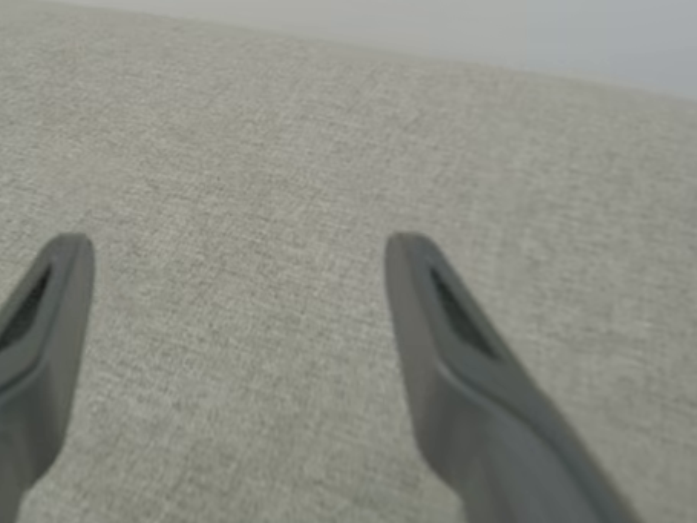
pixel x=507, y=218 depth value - 22cm
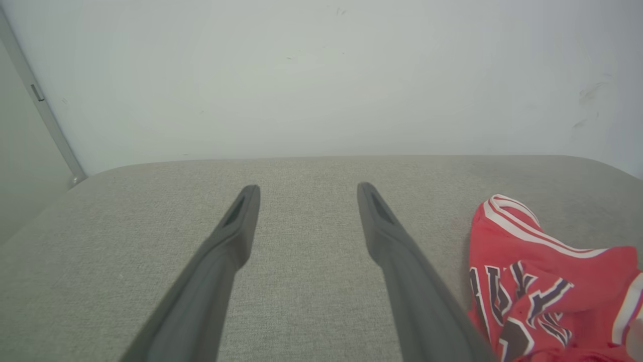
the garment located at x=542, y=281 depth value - 18cm
